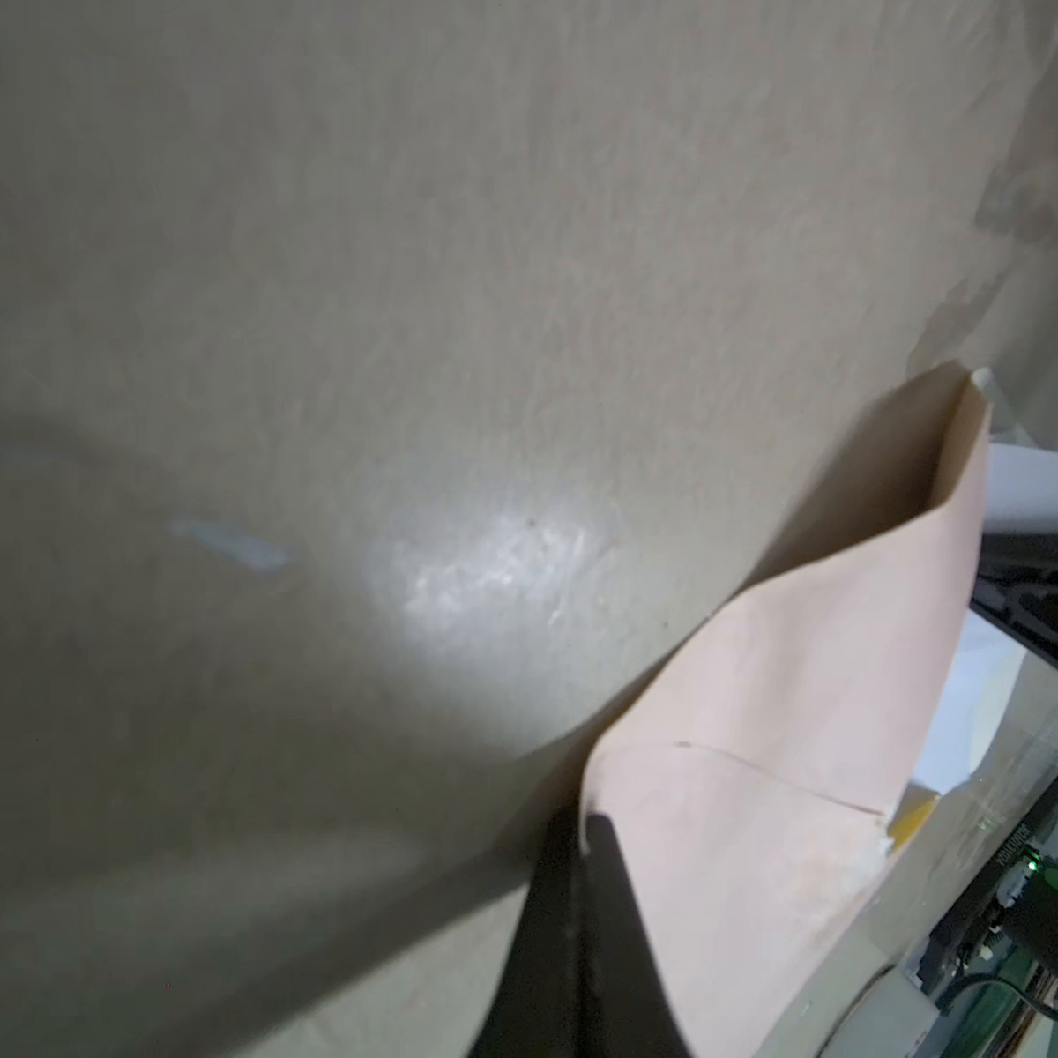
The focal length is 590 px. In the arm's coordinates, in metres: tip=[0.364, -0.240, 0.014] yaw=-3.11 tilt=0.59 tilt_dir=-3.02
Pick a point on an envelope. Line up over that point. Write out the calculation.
Envelope: pixel (776, 714)
Spot straight below the gripper: (565, 839)
Error right in the picture ≈ 0.043 m
Error up in the picture ≈ 0.007 m
Picture right, in the arm's axes = (cos(yaw), sin(yaw)) = (cos(-3.11), sin(-3.11)) = (-1.000, -0.032)
Picture up, in the arm's axes = (-sin(yaw), cos(yaw)) = (0.032, -1.000)
Move = error right × picture right + error up × picture up = 0.043 × (-1.000, -0.032) + 0.007 × (0.032, -1.000) = (-0.043, -0.008) m
Target = tip + move = (0.364, -0.240) + (-0.043, -0.008) = (0.321, -0.248) m
Distance to move = √((-0.043)² + (-0.008)²) = 0.044 m
Lined up to begin with (within 0.02 m)? 0.044 ≥ 0.02, so no
